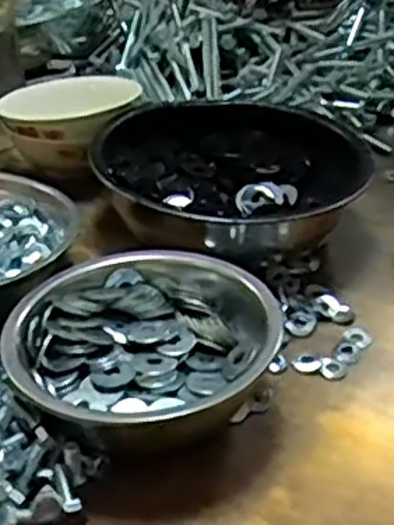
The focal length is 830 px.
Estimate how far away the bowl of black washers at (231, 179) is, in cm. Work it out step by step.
Endpoints: (90, 167), (373, 167)
Real size: about 25.3 cm
Size in the image = 373 - 90 = 283 px
Distance from the camera = focal length * real size / size in the image = 830 * 25.3 / 283 = 74.2 cm
